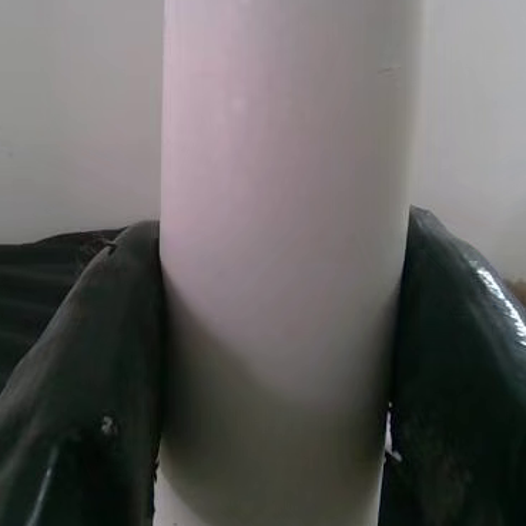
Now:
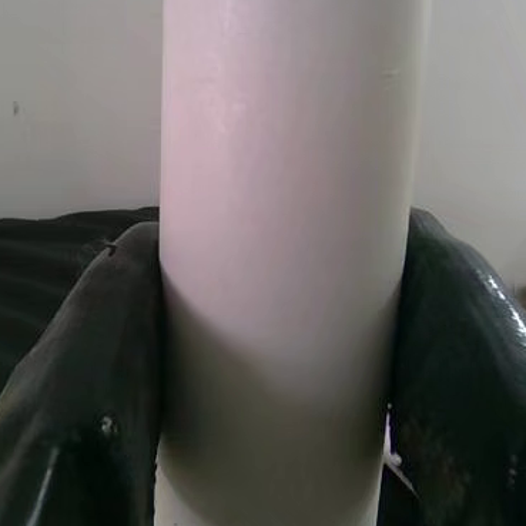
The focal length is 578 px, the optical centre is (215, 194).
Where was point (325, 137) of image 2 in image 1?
moved
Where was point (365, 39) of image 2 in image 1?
moved
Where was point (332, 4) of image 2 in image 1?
moved
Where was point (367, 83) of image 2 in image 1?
moved
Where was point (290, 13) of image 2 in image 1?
moved
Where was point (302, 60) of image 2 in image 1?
moved
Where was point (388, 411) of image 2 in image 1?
on the gripper
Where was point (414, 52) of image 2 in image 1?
on the gripper
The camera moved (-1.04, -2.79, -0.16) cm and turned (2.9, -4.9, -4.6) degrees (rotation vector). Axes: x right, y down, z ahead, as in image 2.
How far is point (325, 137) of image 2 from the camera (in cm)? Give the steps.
Same point in image 1: it moved, so can't triangulate
Depth: about 6.5 cm
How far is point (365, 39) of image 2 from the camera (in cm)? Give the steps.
Same point in image 1: it moved, so can't triangulate
Depth: about 6.5 cm
